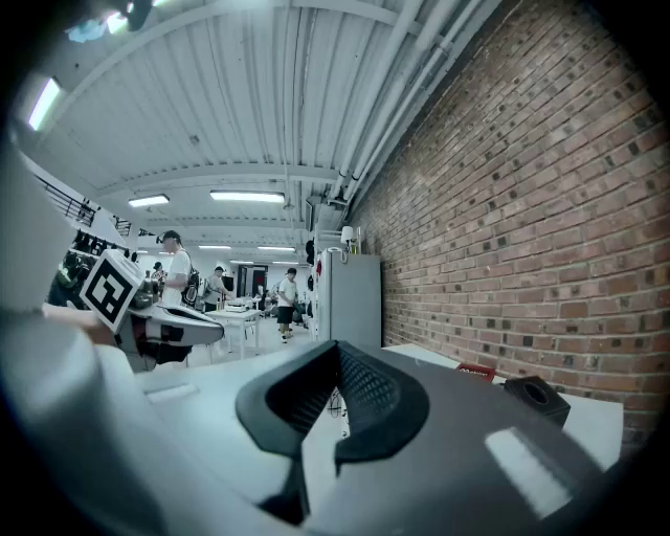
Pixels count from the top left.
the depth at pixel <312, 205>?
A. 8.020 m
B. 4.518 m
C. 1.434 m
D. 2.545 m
D.
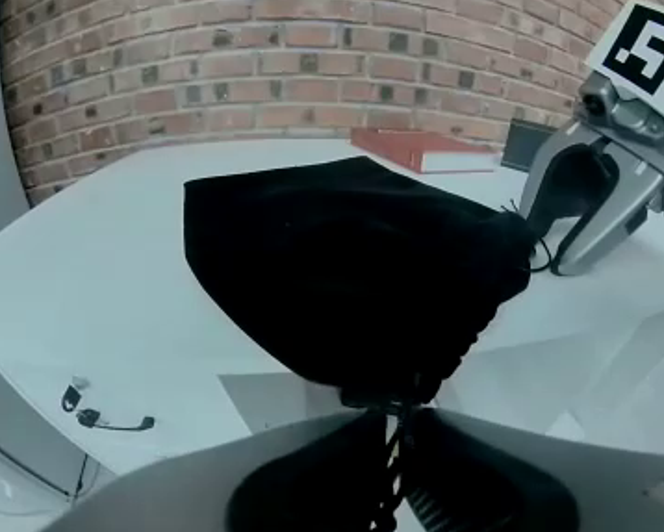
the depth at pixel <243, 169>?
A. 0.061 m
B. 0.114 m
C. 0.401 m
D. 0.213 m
C.
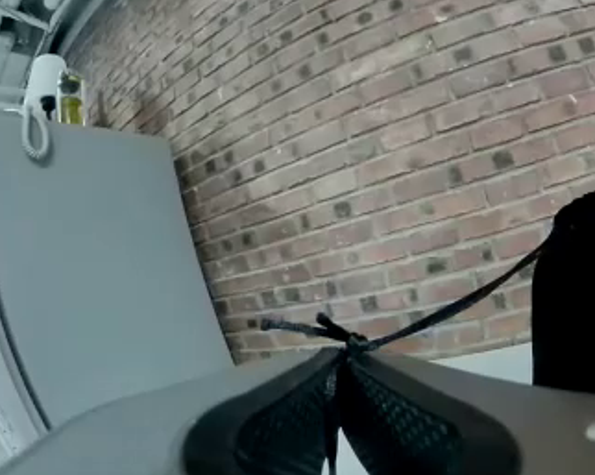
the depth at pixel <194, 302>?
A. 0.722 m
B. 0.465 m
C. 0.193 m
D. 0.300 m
A.
